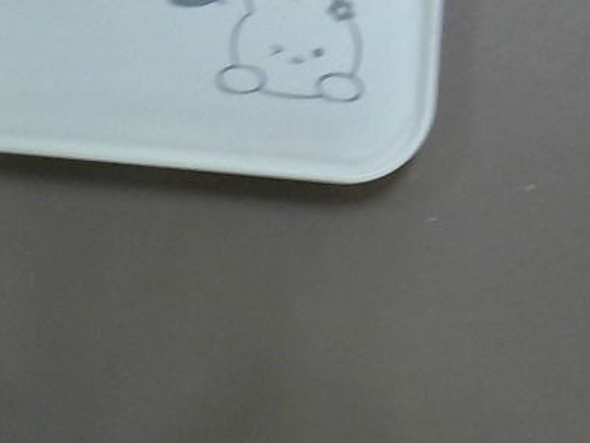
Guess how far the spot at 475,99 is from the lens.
Approximately 289 mm.

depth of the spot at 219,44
300 mm from the camera.

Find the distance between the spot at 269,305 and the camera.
287 mm.

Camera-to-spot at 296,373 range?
Depth: 283 mm.

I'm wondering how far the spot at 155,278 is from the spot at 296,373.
That's roughly 70 mm.

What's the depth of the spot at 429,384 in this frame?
The depth is 278 mm.

